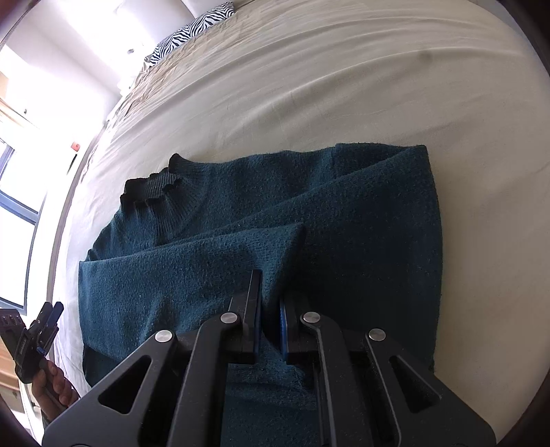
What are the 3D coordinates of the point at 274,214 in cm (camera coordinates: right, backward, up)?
(0.4, -14.7, 0.4)

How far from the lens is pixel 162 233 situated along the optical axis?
0.20 meters

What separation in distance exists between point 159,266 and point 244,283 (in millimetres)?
93

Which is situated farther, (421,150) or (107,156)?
(107,156)

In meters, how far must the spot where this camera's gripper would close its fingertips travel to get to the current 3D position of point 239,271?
0.02

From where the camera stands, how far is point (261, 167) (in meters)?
0.18

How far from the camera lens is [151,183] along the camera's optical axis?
9.42 inches

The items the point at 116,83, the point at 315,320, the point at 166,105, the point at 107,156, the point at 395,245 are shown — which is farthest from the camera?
the point at 116,83

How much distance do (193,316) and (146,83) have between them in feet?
3.38

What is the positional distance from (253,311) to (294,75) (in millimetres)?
261

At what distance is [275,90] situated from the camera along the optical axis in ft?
0.72

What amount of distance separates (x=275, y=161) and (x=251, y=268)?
91 millimetres

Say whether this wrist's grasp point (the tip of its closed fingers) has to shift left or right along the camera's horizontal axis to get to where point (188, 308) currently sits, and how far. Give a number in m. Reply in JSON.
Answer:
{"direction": "left", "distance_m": 0.066}

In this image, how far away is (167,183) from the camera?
0.22m

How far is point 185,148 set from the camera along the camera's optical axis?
0.26m

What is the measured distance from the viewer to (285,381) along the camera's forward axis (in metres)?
0.10

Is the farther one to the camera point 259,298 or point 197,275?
point 197,275

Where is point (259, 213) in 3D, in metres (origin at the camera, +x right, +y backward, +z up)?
(-0.007, -0.155, 0.006)

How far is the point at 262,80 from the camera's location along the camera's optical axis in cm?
24.2

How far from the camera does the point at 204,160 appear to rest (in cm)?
22.5

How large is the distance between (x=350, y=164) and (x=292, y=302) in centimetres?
10.3

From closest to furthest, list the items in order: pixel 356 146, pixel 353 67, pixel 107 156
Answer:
1. pixel 356 146
2. pixel 353 67
3. pixel 107 156

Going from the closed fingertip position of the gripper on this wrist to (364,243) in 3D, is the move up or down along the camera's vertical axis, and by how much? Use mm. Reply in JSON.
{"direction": "up", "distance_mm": 23}

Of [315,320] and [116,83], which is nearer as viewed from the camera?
[315,320]

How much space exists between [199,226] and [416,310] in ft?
0.59

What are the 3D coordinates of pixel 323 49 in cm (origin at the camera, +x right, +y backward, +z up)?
(7.7, -21.9, 24.2)

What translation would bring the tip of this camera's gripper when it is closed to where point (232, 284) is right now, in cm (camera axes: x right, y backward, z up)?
(-2.6, -1.0, -0.7)
